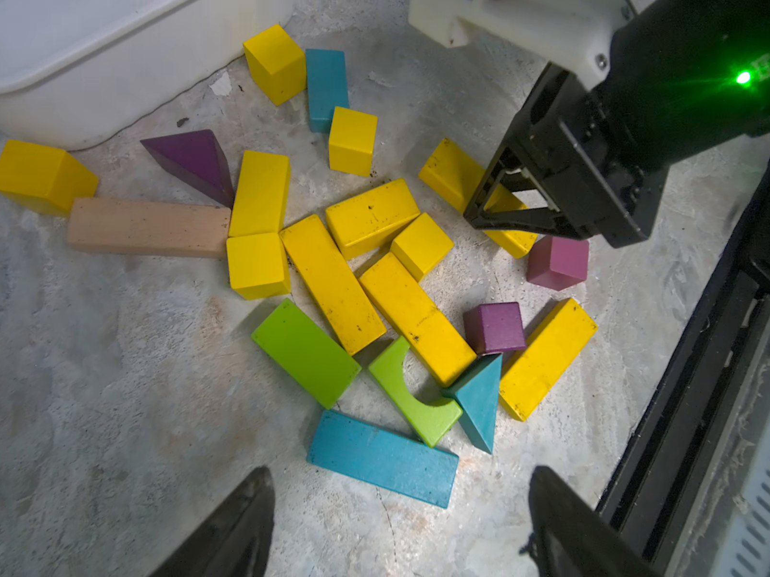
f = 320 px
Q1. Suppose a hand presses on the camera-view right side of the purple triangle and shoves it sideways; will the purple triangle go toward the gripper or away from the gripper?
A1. away from the gripper

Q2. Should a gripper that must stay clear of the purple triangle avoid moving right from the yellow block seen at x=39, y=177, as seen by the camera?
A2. yes

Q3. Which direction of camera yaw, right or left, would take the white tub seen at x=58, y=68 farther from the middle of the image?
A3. right

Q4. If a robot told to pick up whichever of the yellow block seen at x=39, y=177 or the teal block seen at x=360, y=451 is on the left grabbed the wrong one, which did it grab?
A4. the teal block

